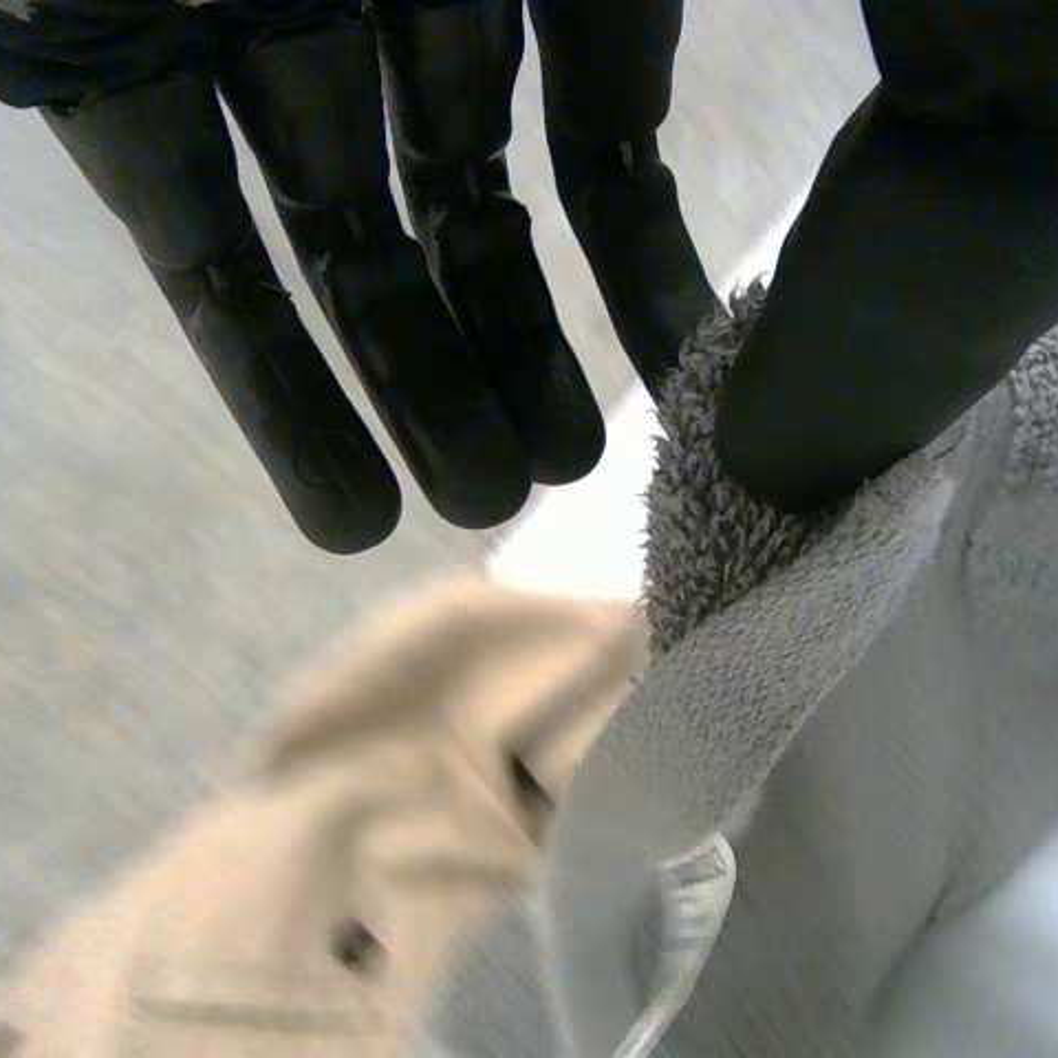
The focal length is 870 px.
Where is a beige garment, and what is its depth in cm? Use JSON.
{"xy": [287, 926], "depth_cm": 31.0}
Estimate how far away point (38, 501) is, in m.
0.613
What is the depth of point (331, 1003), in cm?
30.0
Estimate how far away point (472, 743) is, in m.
0.348
